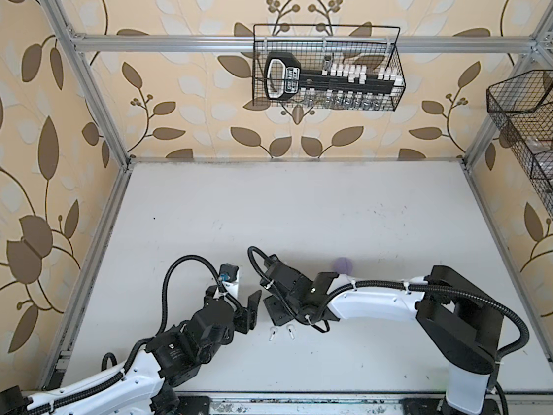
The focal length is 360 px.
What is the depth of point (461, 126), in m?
1.154
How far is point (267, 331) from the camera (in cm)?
86.6
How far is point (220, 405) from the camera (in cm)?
77.2
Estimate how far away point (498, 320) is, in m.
0.497
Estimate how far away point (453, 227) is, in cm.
105.9
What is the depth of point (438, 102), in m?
1.088
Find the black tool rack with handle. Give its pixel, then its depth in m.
(285, 77), 0.847 m
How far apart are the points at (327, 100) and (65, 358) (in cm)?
87.7
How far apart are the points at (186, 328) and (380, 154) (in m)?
0.882
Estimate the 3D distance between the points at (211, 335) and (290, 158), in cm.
75.4
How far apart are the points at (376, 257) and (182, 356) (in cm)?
58.7
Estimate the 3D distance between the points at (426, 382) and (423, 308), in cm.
43.1
